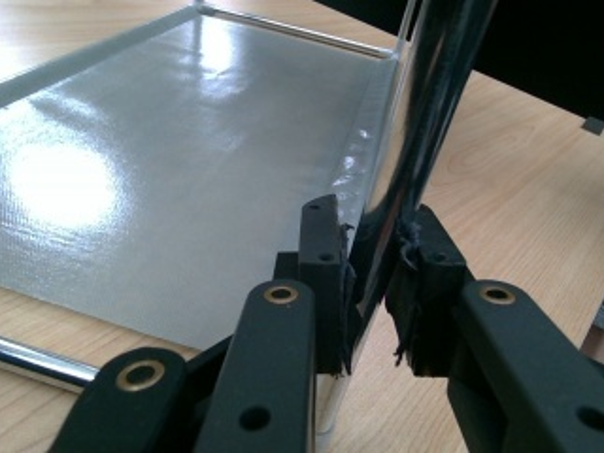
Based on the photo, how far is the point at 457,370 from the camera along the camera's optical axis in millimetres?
75

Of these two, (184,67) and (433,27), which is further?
(184,67)

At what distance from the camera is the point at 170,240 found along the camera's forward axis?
0.702 feet

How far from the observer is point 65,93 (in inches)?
12.26

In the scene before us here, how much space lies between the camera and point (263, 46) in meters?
0.458

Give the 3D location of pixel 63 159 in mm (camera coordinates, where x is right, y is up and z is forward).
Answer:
(-143, 40, 252)

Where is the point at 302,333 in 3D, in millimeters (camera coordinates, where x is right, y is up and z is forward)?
(0, -16, 63)

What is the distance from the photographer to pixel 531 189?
0.313 m

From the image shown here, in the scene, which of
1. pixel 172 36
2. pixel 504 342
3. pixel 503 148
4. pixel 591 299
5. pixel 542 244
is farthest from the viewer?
pixel 172 36

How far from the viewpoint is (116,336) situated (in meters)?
0.169

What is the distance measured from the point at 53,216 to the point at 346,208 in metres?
0.162

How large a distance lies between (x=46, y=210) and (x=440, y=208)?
0.763 feet

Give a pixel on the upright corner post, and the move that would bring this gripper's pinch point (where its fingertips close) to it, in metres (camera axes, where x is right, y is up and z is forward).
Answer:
(414, 142), offset (0.006, 0.023, -0.037)

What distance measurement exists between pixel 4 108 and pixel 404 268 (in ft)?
1.015

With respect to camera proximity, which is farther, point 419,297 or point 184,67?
point 184,67

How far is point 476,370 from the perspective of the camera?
0.227ft

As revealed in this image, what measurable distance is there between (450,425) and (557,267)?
0.465ft

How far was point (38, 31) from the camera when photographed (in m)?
0.391
